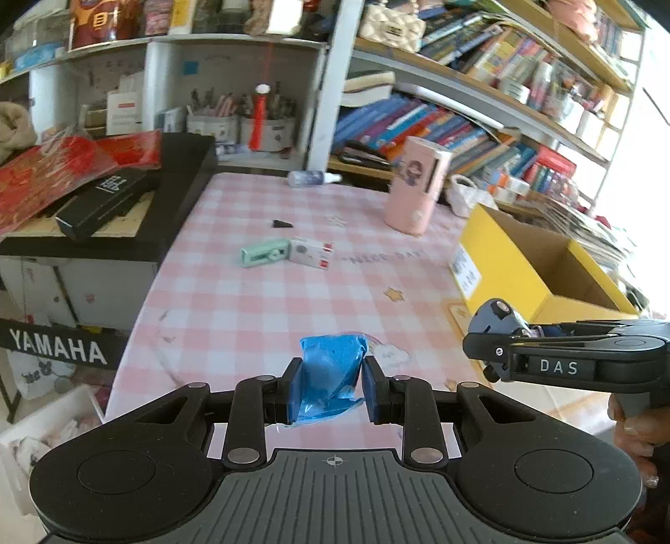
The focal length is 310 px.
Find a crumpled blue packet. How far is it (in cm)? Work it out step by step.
Position in the image: (331, 373)
Opposite edges: (330, 417), (334, 335)
Size in pixels = sqrt((334 - 330)^2 + (417 - 335)^2) = 82 px
Physical size: about 3.8 cm
Depth = focal length * physical size / size in pixels = 310 * 3.8 / 82 = 14.4 cm
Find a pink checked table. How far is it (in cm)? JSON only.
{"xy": [260, 310], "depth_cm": 32.8}
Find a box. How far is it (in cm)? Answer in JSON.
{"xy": [503, 276], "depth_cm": 34.2}
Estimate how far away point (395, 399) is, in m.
0.097
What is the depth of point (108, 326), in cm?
93.5
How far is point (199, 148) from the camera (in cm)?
53.3
